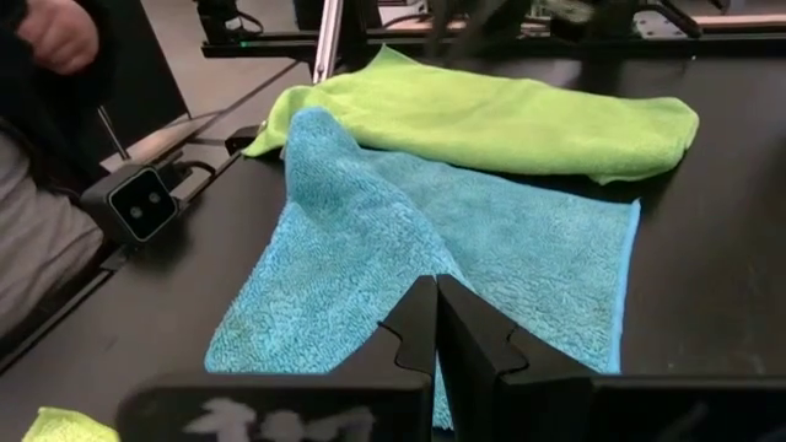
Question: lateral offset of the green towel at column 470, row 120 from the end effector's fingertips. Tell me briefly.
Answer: Around 6.0 centimeters right.

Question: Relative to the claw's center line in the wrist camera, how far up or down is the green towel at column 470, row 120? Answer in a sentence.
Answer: That's 1.3 centimeters up, gripper frame.

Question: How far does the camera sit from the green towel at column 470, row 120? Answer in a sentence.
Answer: It's roughly 37.4 centimeters from the lens.

